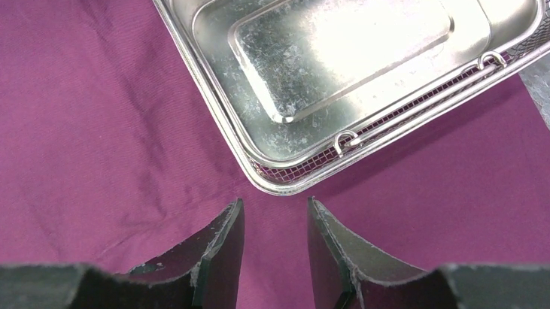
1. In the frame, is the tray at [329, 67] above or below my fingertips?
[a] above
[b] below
a
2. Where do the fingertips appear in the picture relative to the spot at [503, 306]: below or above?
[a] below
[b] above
b
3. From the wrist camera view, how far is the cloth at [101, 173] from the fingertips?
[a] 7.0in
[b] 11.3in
a
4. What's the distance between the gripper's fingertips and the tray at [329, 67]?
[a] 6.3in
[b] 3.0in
a
